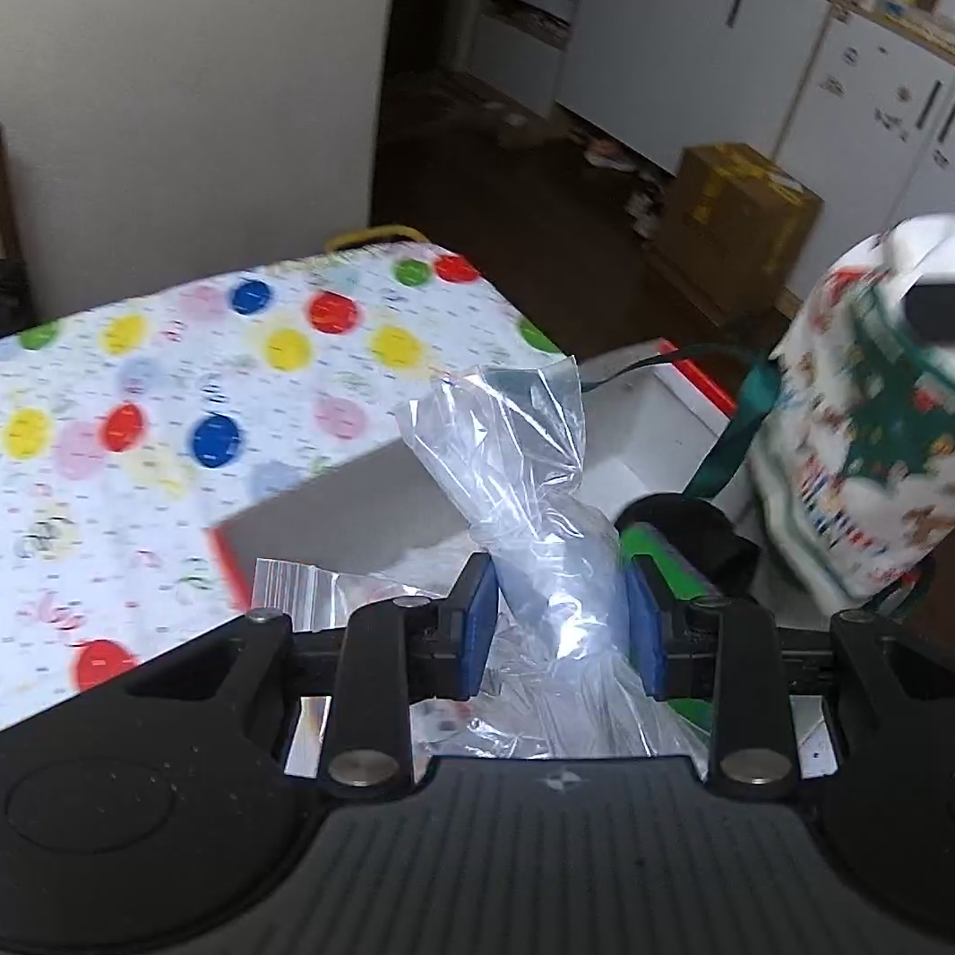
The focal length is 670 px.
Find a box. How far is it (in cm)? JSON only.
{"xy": [738, 219], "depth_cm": 173.9}
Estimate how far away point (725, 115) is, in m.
1.93
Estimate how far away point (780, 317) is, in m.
2.02
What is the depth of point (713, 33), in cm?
184.2
